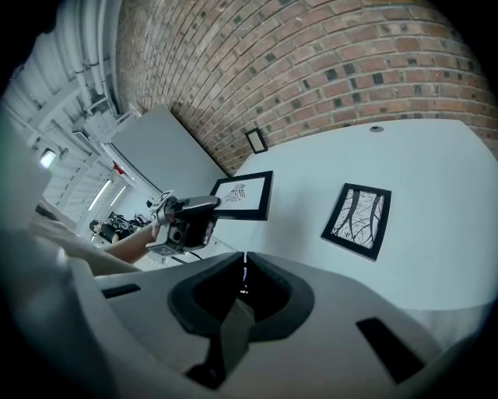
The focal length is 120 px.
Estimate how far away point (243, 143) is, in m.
0.786
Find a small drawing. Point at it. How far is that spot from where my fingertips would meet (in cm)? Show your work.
Where the fingertips would meet: at (240, 252), depth ≈ 10.7 cm
Small drawing: at (236, 195), depth ≈ 24.2 cm
Ahead = object depth - fingertip depth = 24.2 - 10.7 = 13.5 cm
Right of the fingertips ≈ -1.7 cm
Down from the fingertips ≈ -5.4 cm
Total distance = √(ahead² + right² + down²) = √(13.5² + (-1.7)² + (-5.4)²) = 14.6 cm
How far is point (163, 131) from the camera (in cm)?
71.4
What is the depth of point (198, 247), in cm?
23.5
